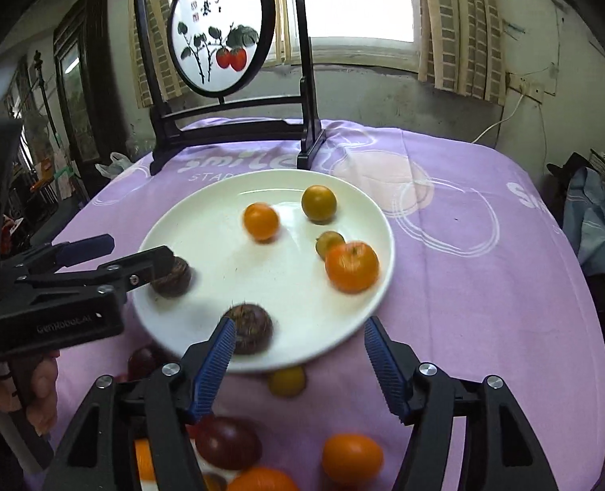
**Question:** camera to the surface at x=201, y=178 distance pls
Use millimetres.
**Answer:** 372

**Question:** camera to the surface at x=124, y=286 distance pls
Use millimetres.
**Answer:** 92

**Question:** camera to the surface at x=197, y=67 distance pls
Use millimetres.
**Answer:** 360

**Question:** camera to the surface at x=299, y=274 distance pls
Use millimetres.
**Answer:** 224

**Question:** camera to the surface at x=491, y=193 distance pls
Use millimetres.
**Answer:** 288

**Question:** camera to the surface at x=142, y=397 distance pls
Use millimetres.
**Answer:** 59

